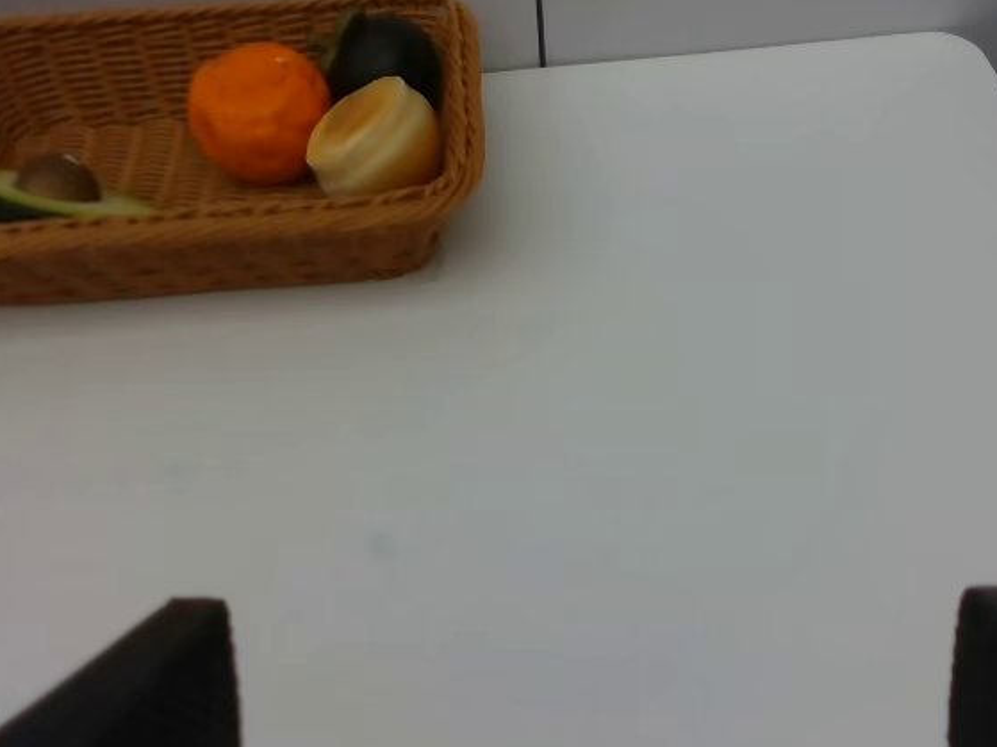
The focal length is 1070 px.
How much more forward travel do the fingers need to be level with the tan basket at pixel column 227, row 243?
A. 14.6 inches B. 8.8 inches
A.
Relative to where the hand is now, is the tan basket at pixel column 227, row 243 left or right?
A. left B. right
A.
